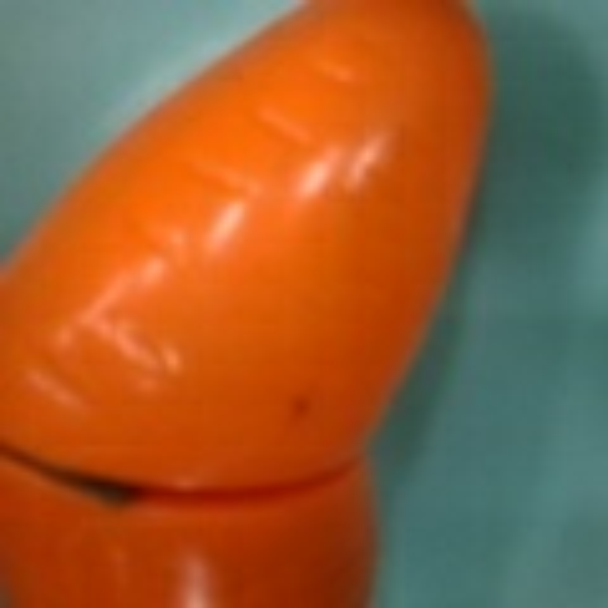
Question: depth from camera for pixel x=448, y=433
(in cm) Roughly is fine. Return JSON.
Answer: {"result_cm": 10}

